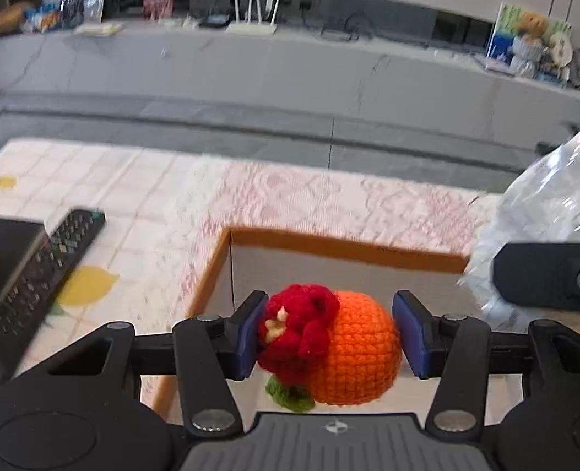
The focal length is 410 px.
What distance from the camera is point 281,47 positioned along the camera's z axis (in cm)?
143.2

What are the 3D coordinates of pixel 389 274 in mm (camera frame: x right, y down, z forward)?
(54, 22, 223)

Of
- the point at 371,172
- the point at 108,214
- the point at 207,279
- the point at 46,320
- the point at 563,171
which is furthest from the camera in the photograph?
the point at 371,172

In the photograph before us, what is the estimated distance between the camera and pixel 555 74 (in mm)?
1404

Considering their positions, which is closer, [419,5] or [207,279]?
[207,279]

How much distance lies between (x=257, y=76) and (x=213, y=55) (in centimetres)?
19.7

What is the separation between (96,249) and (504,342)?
0.35m

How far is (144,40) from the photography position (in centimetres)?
146.6

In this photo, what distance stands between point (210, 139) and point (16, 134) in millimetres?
854

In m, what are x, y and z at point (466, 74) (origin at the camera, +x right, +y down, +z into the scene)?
(0.670, -0.613, 1.386)

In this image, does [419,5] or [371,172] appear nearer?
[371,172]

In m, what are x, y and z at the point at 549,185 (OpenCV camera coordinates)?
(0.069, -0.012, 0.094)

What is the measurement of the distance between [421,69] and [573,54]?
2.615 ft

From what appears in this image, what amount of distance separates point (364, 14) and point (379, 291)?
5.362 ft

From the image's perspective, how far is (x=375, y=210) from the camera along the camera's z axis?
0.44m

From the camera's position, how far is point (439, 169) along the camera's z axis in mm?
1329

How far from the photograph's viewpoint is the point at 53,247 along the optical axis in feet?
1.10

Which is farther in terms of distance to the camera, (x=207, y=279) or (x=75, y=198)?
(x=75, y=198)

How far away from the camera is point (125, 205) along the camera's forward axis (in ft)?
1.34

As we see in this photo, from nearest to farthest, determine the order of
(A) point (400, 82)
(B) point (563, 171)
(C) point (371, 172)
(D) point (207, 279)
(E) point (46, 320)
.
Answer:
(B) point (563, 171) → (D) point (207, 279) → (E) point (46, 320) → (C) point (371, 172) → (A) point (400, 82)

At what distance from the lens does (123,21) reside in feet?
5.20

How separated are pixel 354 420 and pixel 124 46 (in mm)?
1787

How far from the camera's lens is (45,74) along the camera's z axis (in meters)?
1.60
